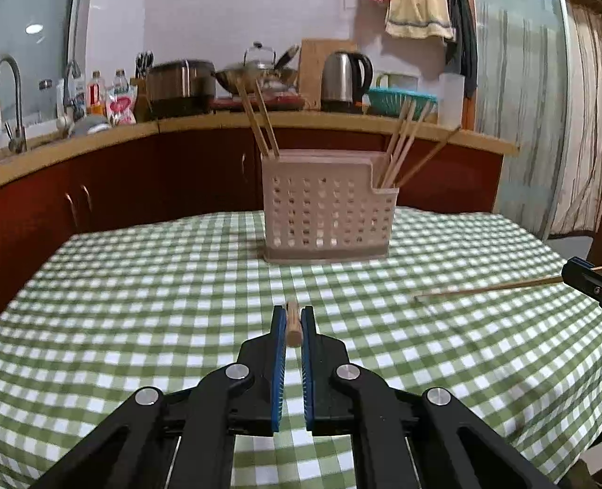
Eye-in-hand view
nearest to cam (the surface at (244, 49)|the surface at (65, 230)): The surface at (65, 230).
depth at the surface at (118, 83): 932 millimeters.
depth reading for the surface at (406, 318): 304 millimeters.
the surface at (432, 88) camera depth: 1085 millimeters.
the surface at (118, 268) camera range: 376 millimeters.
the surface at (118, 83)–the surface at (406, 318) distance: 1352 millimeters.
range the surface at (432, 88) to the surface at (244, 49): 912 millimeters.
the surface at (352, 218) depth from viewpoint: 383 millimeters.
